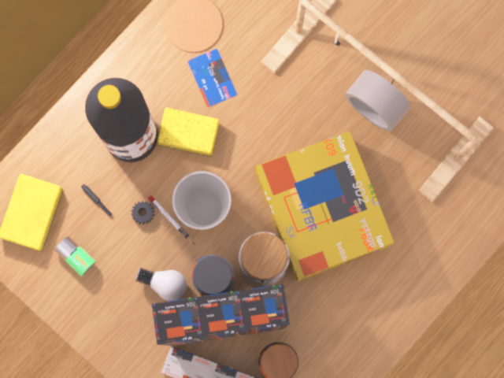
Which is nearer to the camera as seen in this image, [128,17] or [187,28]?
[187,28]

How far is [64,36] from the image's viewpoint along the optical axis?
2549 millimetres

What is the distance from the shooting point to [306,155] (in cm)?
189.7

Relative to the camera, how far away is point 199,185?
1.918m

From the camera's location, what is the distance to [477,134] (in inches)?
76.91

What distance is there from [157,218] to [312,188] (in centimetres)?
25.9

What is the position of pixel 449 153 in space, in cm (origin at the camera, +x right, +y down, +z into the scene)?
(32.1, -5.8, 195.1)

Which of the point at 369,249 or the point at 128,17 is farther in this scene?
the point at 128,17

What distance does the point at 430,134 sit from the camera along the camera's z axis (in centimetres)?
196.6

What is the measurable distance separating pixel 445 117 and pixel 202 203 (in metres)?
0.423

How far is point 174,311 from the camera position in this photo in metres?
1.622

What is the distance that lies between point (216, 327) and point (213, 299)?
0.038 meters

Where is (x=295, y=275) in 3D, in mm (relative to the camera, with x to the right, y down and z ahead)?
(69, 136, 1894)

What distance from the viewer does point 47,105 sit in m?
2.587

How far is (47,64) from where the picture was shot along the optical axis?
8.507ft

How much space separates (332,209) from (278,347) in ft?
0.803

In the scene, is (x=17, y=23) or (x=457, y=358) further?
(x=457, y=358)
